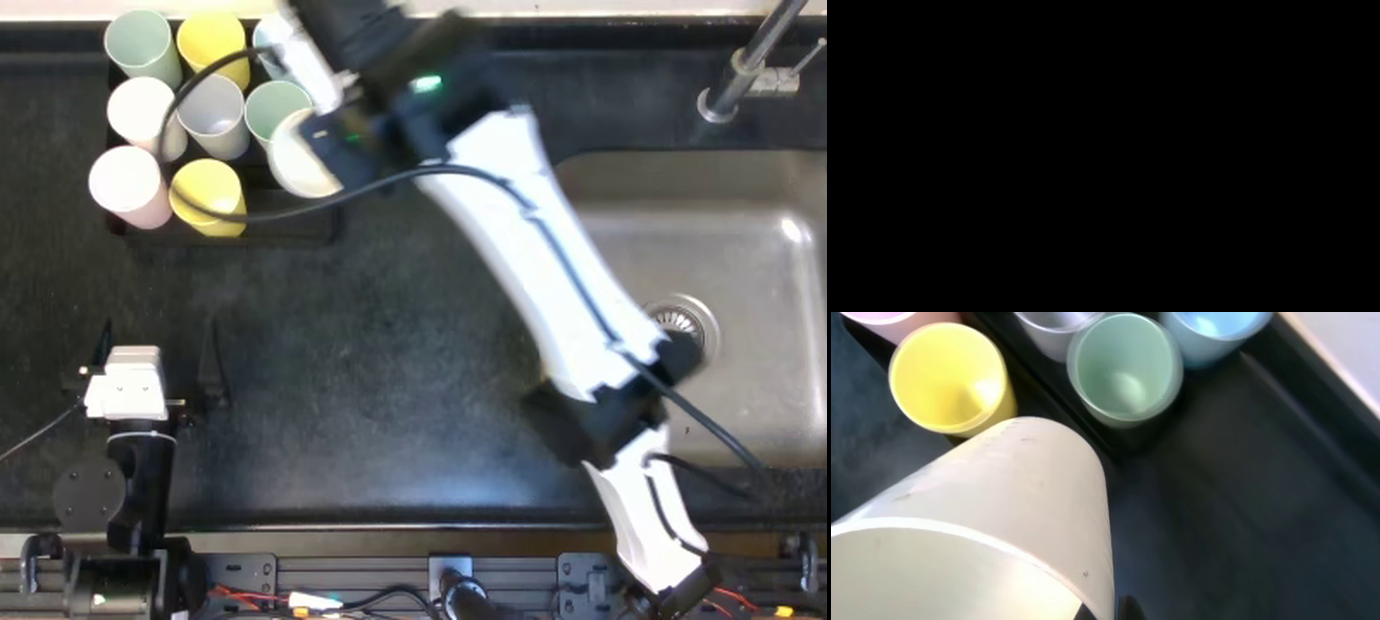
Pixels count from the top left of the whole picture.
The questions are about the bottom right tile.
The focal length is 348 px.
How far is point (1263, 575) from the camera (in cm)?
32.7
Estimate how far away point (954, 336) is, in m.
0.245
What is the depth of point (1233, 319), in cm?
26.5
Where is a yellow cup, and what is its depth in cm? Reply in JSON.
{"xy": [947, 375], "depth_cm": 26.7}
